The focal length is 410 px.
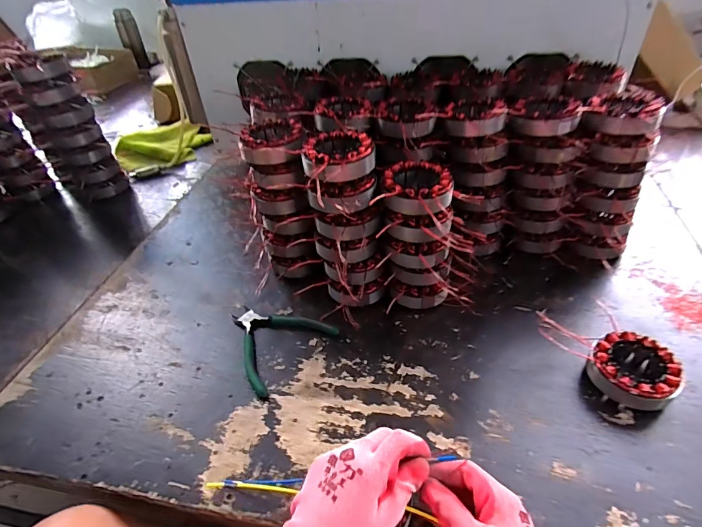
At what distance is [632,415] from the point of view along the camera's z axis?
441 mm

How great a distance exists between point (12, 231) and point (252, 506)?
773mm

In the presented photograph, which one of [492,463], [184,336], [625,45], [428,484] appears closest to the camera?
[428,484]

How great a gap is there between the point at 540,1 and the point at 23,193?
40.04 inches

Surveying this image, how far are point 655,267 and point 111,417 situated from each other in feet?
2.498

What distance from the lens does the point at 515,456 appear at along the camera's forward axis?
1.373 ft

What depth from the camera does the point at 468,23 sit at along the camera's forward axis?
67.0 cm

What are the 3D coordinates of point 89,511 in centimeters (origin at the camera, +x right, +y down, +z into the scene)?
(-24.5, 23.3, 38.3)

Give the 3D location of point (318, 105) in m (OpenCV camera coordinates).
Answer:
(-0.047, -0.227, 0.587)

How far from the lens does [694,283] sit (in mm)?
579

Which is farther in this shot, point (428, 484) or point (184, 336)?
point (184, 336)

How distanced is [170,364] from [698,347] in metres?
0.661

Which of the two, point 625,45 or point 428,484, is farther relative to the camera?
point 625,45

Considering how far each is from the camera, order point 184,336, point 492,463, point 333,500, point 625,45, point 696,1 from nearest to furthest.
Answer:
1. point 333,500
2. point 492,463
3. point 184,336
4. point 625,45
5. point 696,1

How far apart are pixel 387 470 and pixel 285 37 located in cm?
69.0

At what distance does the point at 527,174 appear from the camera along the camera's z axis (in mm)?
586

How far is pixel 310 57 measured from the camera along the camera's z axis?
0.725 meters

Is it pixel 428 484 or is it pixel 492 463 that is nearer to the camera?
pixel 428 484

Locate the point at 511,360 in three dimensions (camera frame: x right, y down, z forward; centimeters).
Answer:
(20.0, 12.2, 50.9)

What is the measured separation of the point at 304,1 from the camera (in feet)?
2.196

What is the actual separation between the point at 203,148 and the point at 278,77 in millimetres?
401

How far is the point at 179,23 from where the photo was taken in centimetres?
72.1

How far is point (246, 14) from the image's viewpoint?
0.686 m
